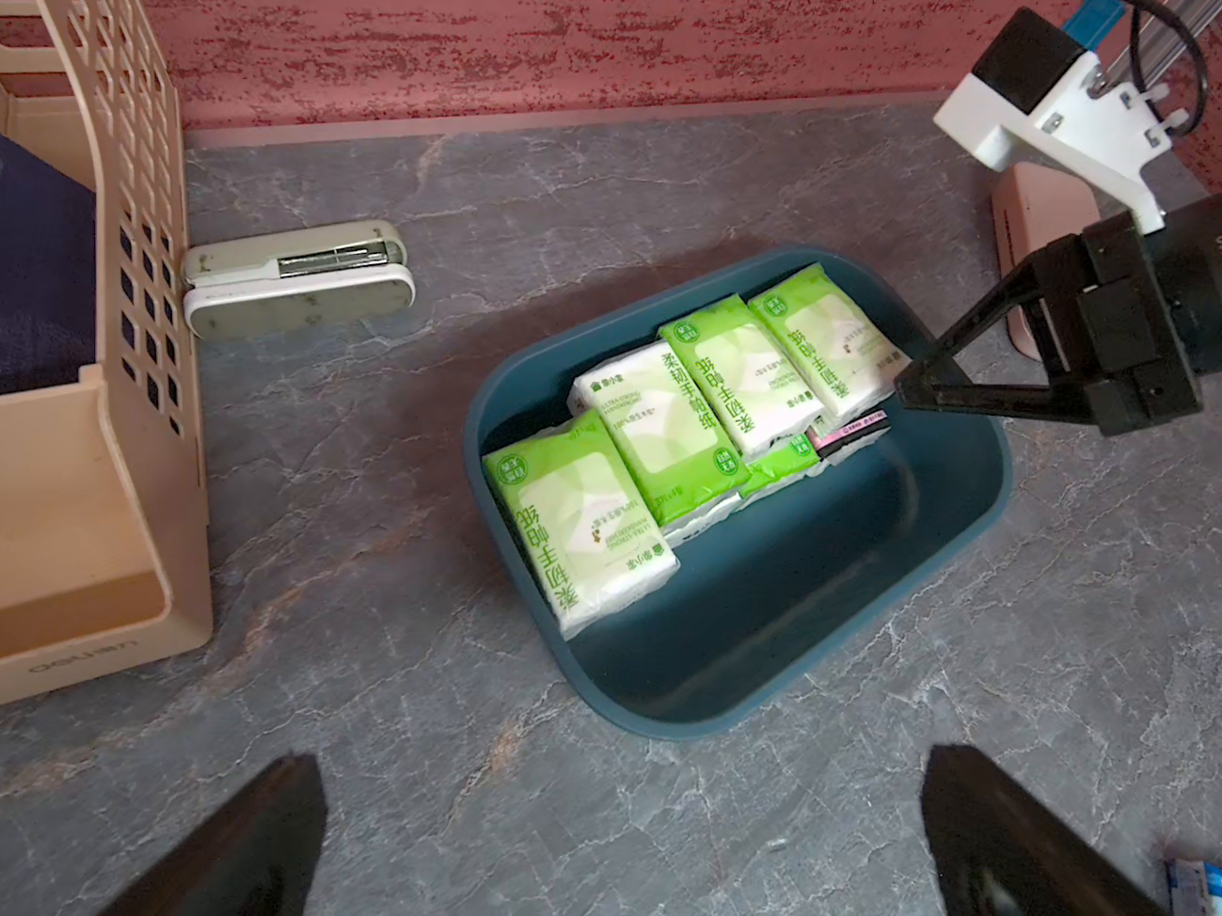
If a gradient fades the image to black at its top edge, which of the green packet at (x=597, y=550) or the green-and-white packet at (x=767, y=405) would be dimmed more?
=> the green-and-white packet
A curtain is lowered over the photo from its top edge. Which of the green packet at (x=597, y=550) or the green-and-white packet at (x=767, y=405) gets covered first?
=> the green-and-white packet
